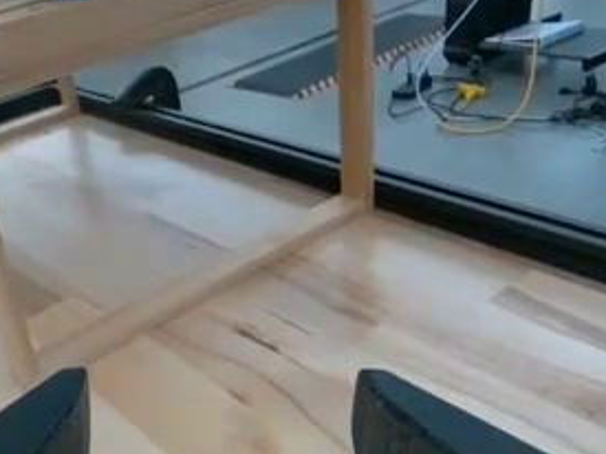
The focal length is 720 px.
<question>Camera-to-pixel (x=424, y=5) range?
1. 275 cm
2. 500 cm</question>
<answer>2.</answer>
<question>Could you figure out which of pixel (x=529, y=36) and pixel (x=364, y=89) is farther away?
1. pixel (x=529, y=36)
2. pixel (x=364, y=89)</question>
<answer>1.</answer>
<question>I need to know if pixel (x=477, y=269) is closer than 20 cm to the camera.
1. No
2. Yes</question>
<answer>1.</answer>
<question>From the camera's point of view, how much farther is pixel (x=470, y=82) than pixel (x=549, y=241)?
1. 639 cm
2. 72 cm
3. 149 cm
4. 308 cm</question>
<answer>4.</answer>
